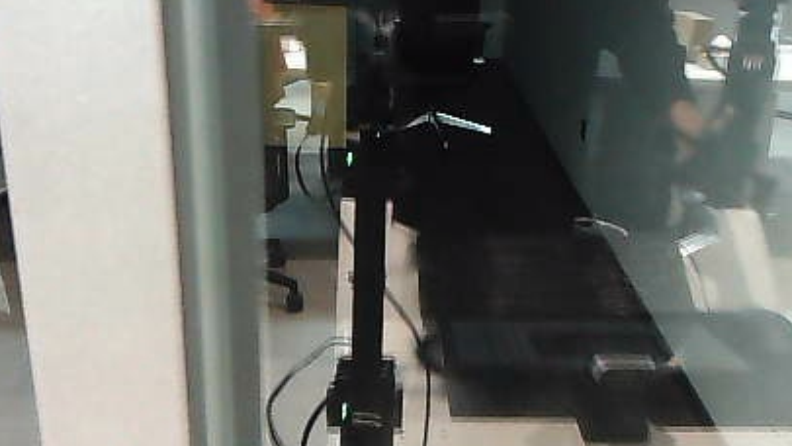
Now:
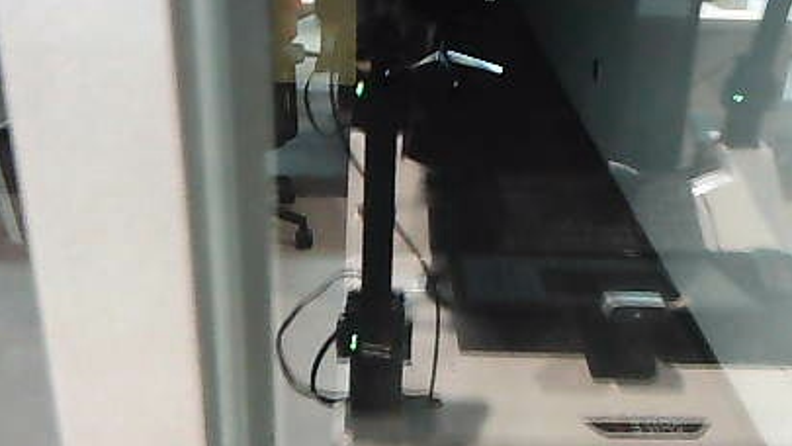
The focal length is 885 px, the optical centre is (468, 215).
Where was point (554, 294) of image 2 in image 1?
[545, 356]
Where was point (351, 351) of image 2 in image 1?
[341, 420]
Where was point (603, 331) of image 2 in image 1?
[594, 394]
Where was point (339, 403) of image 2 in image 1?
out of view
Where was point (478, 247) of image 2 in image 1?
[467, 311]
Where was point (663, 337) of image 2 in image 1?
[657, 399]
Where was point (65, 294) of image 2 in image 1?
[56, 359]
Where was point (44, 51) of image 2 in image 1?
[40, 117]
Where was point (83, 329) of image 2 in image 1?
[73, 395]
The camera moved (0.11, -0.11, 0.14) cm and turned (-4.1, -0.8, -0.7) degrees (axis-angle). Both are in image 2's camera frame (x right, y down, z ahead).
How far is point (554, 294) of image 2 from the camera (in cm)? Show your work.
In image 1: (545, 356)
Lens distortion: small
Corrected for the turn = (545, 356) rotated by (4.1, 0.8, 0.7) degrees = (555, 293)
Shift in x = 555 − 554 = 1 px, too small to triangulate
Depth by eye ≈ 121.2 cm
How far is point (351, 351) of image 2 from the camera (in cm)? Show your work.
In image 1: (341, 420)
Lens distortion: small
Corrected for the turn = (341, 420) rotated by (4.1, 0.8, 0.7) degrees = (353, 352)
Shift in x = 353 − 351 = 2 px, too small to triangulate
Depth by eye ≈ 97.7 cm
